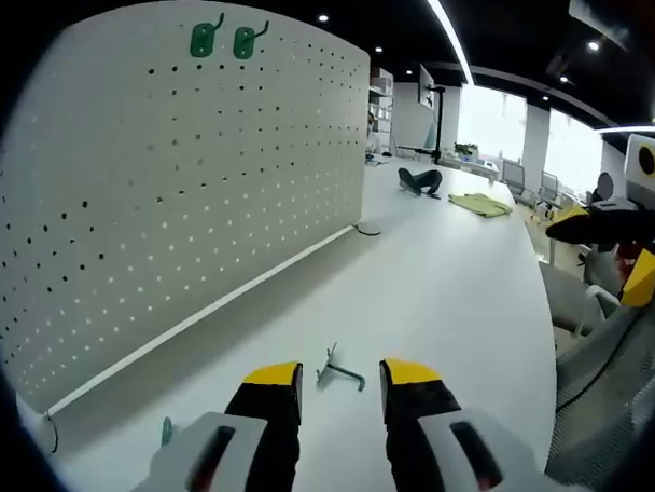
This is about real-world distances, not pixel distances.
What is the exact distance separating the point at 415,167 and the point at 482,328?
1.31 meters

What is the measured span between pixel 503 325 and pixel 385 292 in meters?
0.18

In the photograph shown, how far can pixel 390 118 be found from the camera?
161.52 inches

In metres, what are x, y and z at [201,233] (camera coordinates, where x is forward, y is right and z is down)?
(0.223, -0.138, -0.015)

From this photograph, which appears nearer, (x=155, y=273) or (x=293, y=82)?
(x=155, y=273)

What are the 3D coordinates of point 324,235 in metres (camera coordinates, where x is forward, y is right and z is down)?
(0.409, -0.005, -0.018)

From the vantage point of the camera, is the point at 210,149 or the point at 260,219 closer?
the point at 210,149

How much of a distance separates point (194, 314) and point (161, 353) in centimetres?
6.8

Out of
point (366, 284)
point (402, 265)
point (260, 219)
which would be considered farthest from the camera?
point (402, 265)

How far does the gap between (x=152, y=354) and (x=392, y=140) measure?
5.59 m

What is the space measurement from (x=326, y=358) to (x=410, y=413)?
165 millimetres

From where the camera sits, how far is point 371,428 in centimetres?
14.0

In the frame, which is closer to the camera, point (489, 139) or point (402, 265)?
point (402, 265)

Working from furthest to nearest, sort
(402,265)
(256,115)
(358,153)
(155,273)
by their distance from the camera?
(358,153)
(402,265)
(256,115)
(155,273)

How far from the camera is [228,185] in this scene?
0.23 m

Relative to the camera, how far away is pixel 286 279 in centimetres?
32.2

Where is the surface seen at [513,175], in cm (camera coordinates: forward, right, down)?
(264.3, 297.8, -119.1)

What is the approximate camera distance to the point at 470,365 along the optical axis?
18.3 cm

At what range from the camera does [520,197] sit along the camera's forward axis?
2.70 metres

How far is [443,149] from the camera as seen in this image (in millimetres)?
2982

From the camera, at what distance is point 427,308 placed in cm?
26.7

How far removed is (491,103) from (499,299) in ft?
19.37

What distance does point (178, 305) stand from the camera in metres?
0.22
